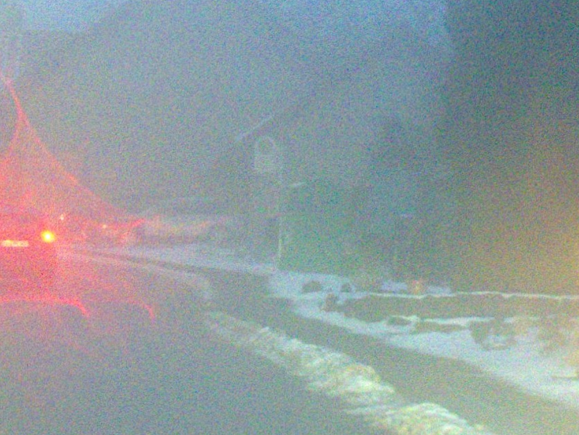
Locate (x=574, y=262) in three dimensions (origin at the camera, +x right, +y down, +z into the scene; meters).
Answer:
(4.69, 0.74, 39.09)

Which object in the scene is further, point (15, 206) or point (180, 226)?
point (180, 226)

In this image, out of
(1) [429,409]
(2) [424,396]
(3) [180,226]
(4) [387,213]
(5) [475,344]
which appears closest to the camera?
(1) [429,409]

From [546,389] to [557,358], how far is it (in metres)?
1.86

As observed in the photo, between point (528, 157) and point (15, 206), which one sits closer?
point (528, 157)

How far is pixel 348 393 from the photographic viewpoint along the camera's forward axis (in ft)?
69.0

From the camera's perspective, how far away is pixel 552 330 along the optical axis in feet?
91.5

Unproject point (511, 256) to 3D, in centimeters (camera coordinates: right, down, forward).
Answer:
(369, 64, 3941)

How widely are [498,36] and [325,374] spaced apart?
1736 cm

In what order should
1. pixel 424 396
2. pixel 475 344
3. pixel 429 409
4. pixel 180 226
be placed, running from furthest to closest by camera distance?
pixel 180 226 > pixel 475 344 > pixel 424 396 > pixel 429 409

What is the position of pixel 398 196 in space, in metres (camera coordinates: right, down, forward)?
(2.43, -0.46, 52.85)

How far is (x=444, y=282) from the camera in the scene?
103 feet

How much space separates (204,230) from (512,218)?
3201 cm

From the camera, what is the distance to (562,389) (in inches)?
842

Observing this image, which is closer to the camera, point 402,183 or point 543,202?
point 543,202

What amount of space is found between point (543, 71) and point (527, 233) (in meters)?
2.67

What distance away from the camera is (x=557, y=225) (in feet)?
129

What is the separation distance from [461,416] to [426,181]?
1417 inches

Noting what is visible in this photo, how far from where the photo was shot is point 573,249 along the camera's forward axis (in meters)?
39.1

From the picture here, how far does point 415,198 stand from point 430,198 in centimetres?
34

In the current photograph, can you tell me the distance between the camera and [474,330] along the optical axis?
28989mm

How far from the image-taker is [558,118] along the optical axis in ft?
128

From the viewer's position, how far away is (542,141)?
129 feet
